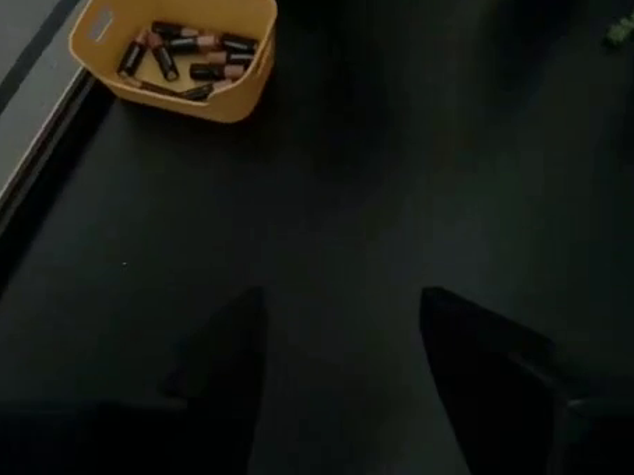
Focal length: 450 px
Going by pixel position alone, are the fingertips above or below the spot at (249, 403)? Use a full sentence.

In the image, the fingertips are above the spot at (249, 403).

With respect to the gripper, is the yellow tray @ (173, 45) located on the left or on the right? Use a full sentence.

The side of the gripper that the yellow tray @ (173, 45) is on is the left.

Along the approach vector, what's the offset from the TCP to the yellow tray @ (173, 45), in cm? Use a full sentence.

The approach depth from the fingertips to the yellow tray @ (173, 45) is about 33.4 cm.

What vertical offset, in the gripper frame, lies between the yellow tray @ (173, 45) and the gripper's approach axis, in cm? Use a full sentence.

In the eye-in-hand camera, the up/down gap between the gripper's aim and the yellow tray @ (173, 45) is 7.1 cm up.

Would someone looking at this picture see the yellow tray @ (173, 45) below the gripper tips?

No.

